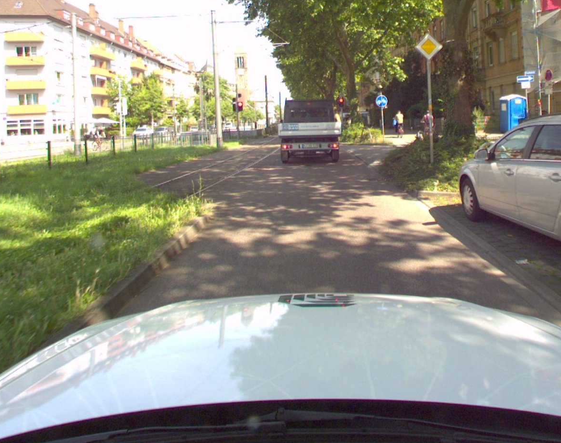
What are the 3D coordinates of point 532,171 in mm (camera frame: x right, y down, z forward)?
(2640, -508, 4689)

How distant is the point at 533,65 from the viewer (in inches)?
974

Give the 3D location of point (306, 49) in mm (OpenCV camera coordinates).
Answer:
(1868, -12085, 31732)

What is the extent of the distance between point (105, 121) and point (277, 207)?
61.8 m

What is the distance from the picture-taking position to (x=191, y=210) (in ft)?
23.4

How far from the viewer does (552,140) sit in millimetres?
4558

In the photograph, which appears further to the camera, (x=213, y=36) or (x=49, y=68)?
(x=49, y=68)

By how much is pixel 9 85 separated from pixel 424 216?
60.7m

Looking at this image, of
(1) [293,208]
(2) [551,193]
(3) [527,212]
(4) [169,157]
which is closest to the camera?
(2) [551,193]

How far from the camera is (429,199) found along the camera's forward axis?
323 inches

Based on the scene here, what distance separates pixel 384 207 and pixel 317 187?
2796 mm

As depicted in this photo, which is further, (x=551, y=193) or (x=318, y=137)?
(x=318, y=137)

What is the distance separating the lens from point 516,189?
5038 millimetres

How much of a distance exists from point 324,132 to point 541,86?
56.2 ft

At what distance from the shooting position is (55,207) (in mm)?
8411

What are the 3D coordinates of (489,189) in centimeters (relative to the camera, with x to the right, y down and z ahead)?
(267, -39, 579)

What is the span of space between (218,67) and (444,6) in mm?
16607

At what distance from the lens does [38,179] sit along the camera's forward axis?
44.5 feet

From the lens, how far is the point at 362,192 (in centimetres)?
937

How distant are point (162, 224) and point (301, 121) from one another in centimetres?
1138

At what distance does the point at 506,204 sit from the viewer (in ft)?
17.6

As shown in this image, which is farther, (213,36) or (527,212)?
(213,36)

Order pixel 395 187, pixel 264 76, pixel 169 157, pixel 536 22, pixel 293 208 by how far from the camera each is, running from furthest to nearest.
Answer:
pixel 264 76 > pixel 536 22 > pixel 169 157 > pixel 395 187 > pixel 293 208
